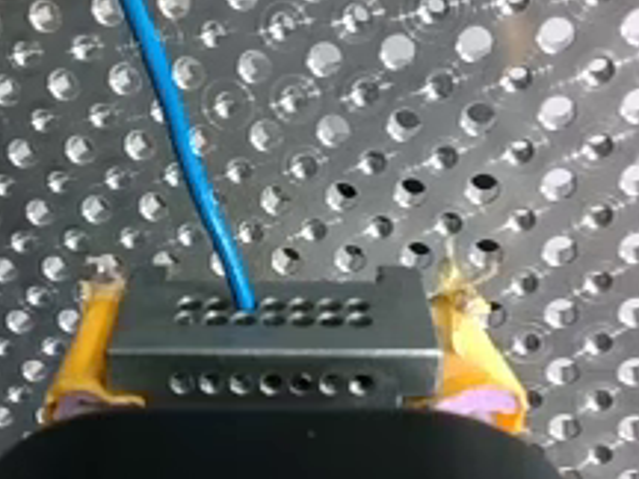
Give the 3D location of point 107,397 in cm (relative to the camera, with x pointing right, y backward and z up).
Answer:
(-2.8, -11.4, -2.1)

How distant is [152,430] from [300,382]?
35mm

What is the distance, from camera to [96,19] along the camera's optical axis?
253mm

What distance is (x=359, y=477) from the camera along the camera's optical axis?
0.256 ft

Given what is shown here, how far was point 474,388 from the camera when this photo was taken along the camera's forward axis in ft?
0.38

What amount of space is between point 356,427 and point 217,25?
18.4 centimetres

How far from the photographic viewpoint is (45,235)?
0.29 m

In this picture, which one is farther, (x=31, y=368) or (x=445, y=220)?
(x=31, y=368)

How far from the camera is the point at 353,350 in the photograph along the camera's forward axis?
112mm

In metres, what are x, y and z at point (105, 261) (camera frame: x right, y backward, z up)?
(-0.070, -0.287, -0.007)

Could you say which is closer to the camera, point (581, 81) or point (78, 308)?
point (581, 81)

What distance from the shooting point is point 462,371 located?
11.7 centimetres

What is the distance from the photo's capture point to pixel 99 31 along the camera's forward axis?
254 mm

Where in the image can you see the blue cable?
[164, 90]

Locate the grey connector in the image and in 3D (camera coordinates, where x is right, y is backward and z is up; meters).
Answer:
[267,344], at (-0.007, -0.113, -0.013)

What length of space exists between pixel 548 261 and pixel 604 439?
63mm

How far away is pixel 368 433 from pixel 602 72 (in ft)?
0.58

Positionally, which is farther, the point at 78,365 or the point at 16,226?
the point at 16,226

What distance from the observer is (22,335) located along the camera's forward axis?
30.6 cm
